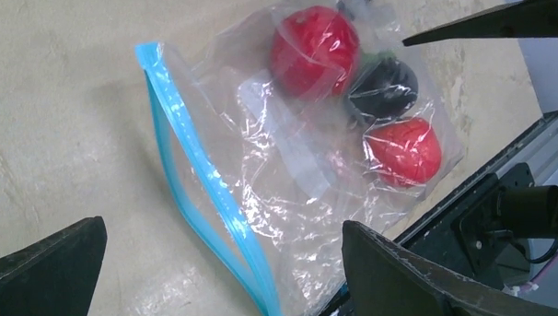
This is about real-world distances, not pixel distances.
Please estimate how far the spot at pixel column 553, row 110 lies from the spot at pixel column 21, row 246.
approx. 81.0 centimeters

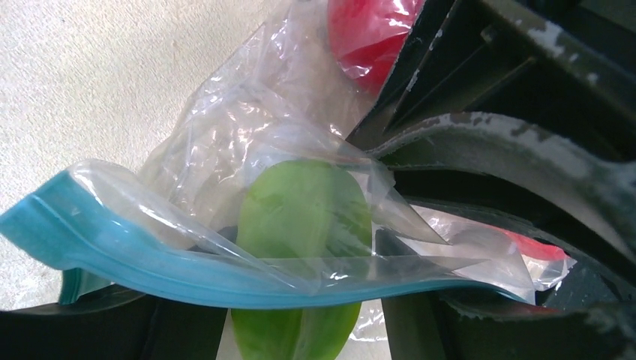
Please estimate how far the spot at pixel column 270, row 123 lies from the spot at pixel column 314, row 241.
approx. 7.1 centimeters

